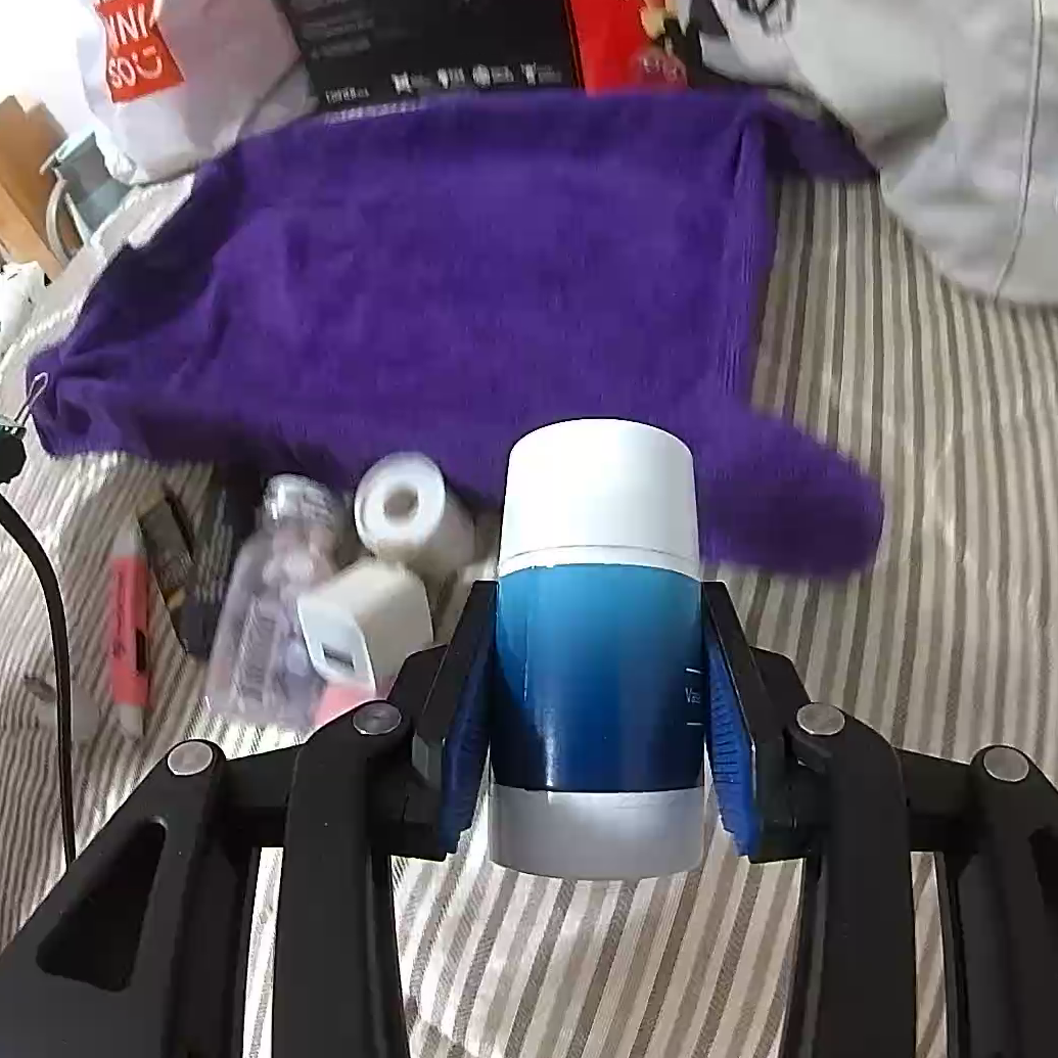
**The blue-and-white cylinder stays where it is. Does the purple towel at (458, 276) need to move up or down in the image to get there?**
Down

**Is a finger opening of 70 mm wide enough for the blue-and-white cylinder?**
Yes

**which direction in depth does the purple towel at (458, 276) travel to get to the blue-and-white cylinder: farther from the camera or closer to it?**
Closer

